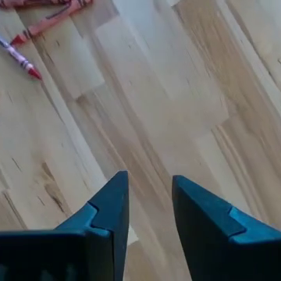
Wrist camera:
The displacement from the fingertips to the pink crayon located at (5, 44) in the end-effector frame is 13.5 cm left, 5.7 cm up and 16.6 cm forward.
